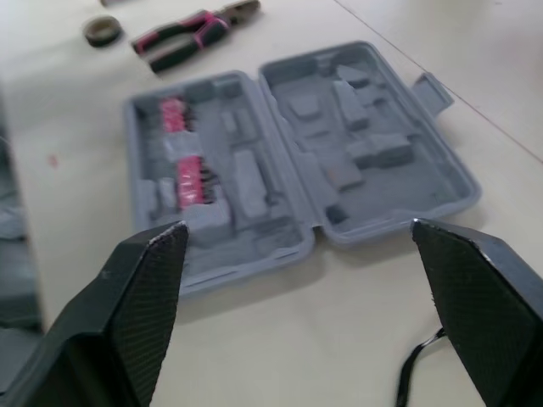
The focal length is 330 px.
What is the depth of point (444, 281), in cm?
8.3
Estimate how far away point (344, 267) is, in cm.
22.6
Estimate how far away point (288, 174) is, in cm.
25.0
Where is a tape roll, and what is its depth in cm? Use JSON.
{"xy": [104, 31], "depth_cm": 38.0}
